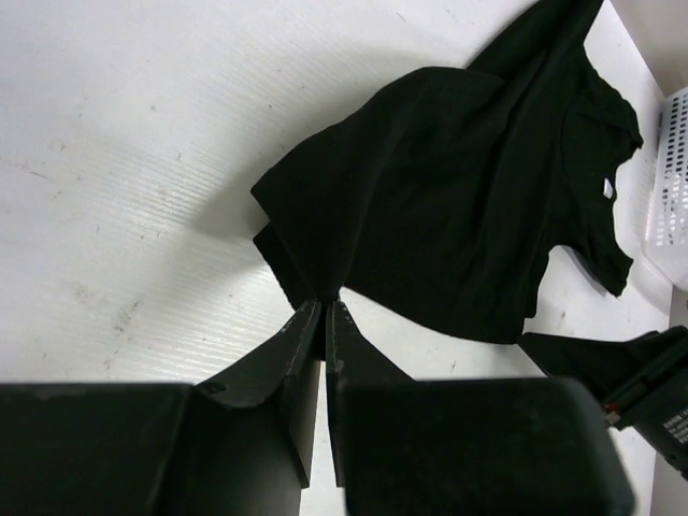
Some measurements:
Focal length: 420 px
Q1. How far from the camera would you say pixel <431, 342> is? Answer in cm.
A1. approximately 33.8 centimetres

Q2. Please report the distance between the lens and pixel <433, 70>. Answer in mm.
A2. approximately 311 millimetres

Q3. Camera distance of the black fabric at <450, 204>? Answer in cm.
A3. approximately 34.5 centimetres

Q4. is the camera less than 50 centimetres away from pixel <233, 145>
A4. yes

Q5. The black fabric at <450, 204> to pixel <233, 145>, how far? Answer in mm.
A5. approximately 188 millimetres

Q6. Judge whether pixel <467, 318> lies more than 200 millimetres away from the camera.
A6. yes

